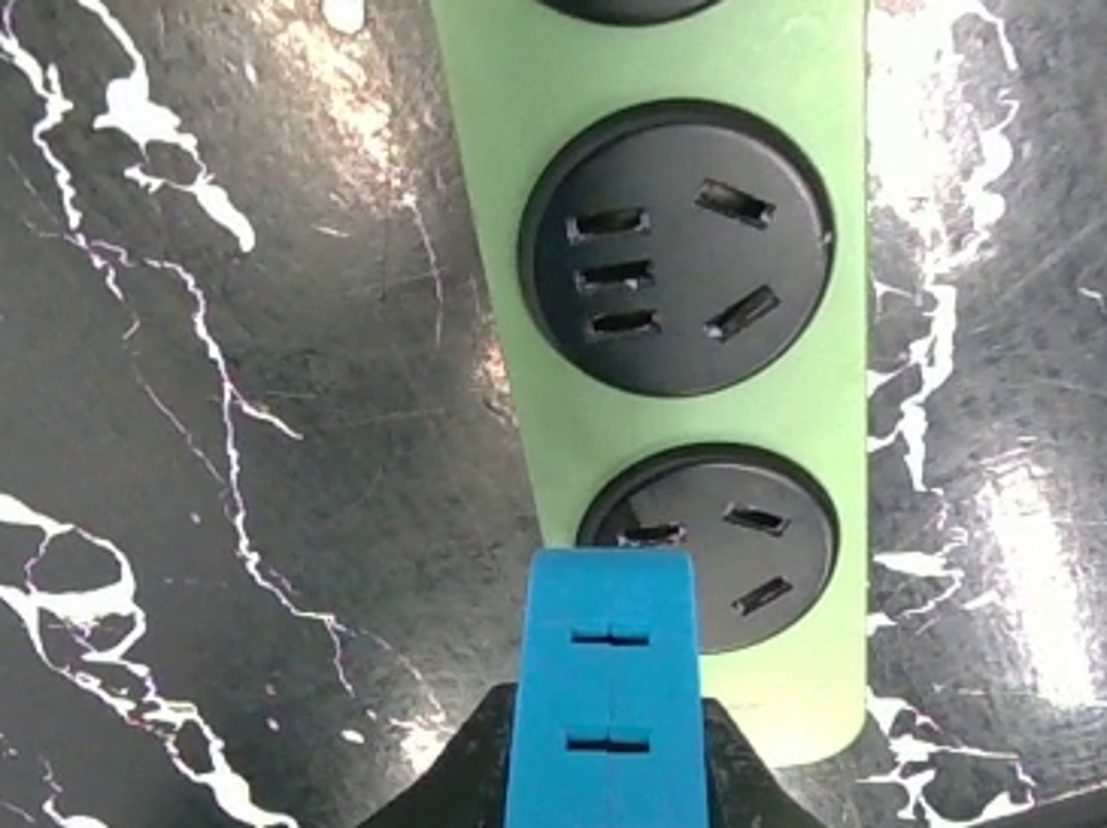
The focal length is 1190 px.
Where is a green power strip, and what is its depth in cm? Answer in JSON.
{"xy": [774, 53], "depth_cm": 12.4}
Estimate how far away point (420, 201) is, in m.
0.16
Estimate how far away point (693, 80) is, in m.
0.12
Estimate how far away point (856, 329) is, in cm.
14.6
